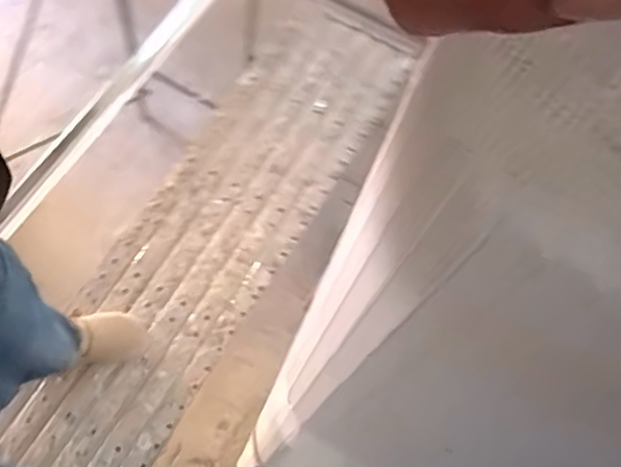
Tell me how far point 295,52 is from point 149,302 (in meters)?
0.845

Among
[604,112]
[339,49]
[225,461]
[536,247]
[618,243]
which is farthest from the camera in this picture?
[225,461]

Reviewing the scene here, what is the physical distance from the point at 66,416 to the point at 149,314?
11.93 inches

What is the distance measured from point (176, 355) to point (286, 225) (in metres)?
0.433

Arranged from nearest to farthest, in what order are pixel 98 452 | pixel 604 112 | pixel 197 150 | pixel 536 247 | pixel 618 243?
pixel 604 112 → pixel 618 243 → pixel 536 247 → pixel 98 452 → pixel 197 150

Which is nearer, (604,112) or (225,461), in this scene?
(604,112)

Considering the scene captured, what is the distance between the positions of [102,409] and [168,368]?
0.571 feet

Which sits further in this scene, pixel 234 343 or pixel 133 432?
pixel 234 343

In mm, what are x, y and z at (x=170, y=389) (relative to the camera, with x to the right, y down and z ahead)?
(-321, 356, 1317)

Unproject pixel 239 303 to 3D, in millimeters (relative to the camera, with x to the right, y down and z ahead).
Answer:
(-178, 173, 1451)

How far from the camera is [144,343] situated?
1.335 m

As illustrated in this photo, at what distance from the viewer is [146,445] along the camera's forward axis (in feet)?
4.127

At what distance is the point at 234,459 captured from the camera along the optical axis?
2.405 meters

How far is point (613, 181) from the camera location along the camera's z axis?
0.186 meters

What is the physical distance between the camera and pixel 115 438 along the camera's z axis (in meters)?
1.260

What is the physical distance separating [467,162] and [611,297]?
68 millimetres

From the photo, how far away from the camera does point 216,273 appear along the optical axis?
1.497m

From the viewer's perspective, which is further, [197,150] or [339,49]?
[339,49]

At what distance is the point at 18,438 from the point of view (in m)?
1.227

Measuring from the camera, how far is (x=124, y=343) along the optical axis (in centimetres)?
133.7

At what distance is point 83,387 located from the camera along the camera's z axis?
130.3 cm

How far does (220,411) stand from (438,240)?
7.870 feet

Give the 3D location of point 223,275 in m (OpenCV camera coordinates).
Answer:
(-0.223, 0.107, 1.497)
